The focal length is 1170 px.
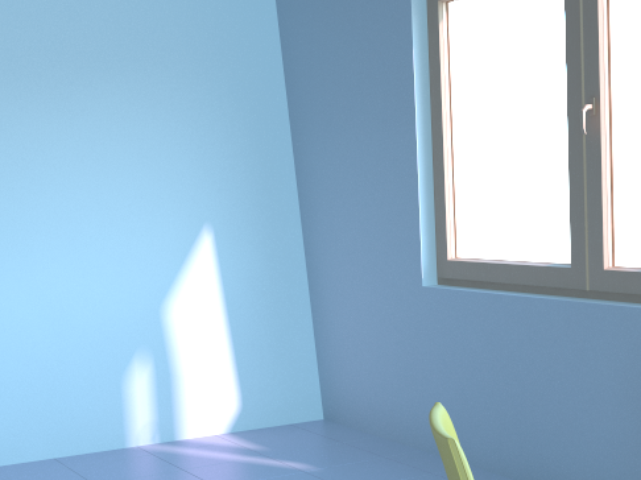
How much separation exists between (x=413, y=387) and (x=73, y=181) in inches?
70.2

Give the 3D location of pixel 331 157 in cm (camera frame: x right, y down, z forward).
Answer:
(5, -38, 551)

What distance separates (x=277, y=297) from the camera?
225 inches

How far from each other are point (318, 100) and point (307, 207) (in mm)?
526

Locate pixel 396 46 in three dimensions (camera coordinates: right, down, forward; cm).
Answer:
(32, -81, 498)

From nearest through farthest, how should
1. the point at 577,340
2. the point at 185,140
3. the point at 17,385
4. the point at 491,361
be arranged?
1. the point at 577,340
2. the point at 491,361
3. the point at 17,385
4. the point at 185,140

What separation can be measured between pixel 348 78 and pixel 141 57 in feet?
3.24

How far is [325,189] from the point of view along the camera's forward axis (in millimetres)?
5585

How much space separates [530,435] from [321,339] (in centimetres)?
159

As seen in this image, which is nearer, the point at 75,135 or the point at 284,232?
the point at 75,135

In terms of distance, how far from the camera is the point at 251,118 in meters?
5.75

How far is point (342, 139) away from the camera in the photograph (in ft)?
17.8

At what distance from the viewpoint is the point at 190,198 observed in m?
5.54

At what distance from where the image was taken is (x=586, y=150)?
4.10 meters

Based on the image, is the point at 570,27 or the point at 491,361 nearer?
the point at 570,27

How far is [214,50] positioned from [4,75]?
3.41 ft

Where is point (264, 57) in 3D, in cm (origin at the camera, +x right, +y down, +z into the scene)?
(-28, -90, 582)

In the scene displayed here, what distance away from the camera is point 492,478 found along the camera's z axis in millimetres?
4507

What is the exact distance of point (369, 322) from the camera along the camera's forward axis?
5.31 meters

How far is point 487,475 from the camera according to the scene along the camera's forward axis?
4551 mm

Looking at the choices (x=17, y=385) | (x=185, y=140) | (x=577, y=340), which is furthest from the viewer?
(x=185, y=140)

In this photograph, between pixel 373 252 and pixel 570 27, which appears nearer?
pixel 570 27

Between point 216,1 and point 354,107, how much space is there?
0.96m
